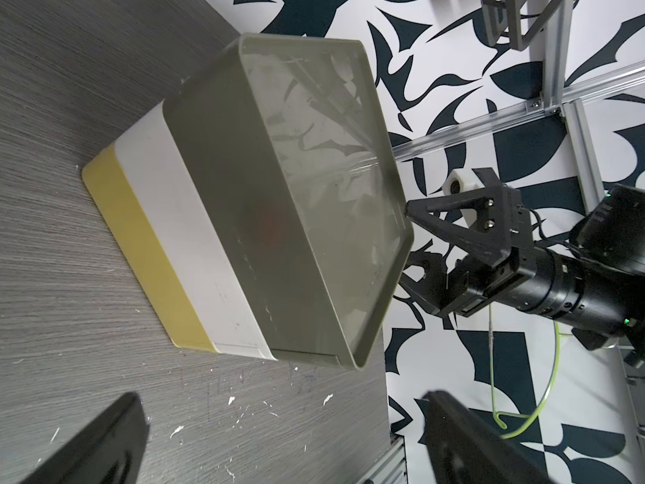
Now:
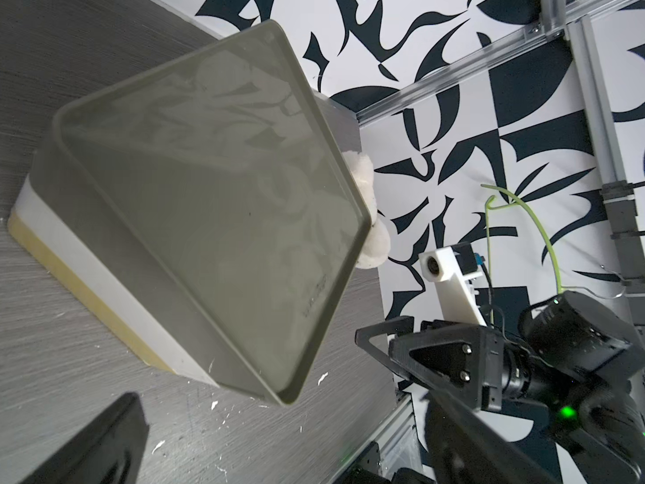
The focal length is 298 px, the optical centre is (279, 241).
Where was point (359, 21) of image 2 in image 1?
[390, 71]
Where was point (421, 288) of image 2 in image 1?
[420, 326]
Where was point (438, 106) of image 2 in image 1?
[446, 158]
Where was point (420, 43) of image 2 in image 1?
[437, 100]
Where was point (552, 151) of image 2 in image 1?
[549, 209]
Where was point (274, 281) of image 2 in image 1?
[351, 247]
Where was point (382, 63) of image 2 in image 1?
[402, 112]
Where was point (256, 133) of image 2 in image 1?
[344, 116]
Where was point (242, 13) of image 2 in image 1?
hidden
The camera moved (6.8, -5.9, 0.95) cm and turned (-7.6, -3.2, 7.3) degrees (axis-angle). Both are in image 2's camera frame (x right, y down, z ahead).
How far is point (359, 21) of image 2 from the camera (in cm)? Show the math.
Match in image 1: (390, 71)
Lens distortion: small, but non-square pixels can throw off triangulation
Depth ≈ 55.1 cm
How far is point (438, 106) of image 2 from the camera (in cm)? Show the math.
Match in image 1: (446, 158)
Lens distortion: small, but non-square pixels can throw off triangulation
Depth ≈ 75.1 cm
